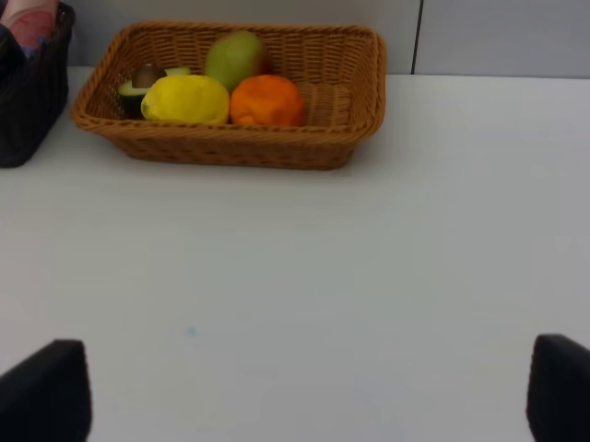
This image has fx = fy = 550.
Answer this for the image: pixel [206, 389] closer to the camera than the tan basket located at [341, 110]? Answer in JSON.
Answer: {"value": true}
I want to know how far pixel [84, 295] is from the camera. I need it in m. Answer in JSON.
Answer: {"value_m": 0.463}
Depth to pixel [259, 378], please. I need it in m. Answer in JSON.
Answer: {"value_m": 0.407}
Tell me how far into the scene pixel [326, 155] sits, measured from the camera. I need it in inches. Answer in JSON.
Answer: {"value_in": 21.0}
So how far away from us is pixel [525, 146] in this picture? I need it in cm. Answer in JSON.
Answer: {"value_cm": 58.0}
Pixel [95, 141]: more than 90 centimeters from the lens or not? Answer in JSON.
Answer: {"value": false}
